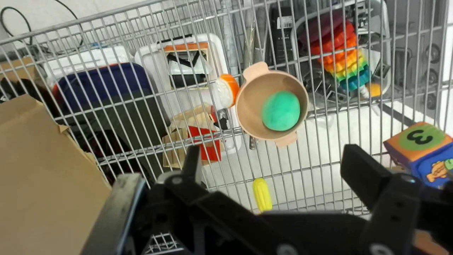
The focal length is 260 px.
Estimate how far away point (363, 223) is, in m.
0.091
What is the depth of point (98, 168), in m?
0.538
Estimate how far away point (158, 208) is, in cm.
11.1
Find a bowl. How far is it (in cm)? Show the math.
Location: (250, 106)
Opposite edges: (255, 138), (284, 72)
Size in pixels = sqrt((284 - 255)^2 + (138 - 72)^2) = 72 px
Real size ≈ 12.0 cm
Depth = focal length * real size / size in pixels = 260 * 12.0 / 72 = 43.3 cm
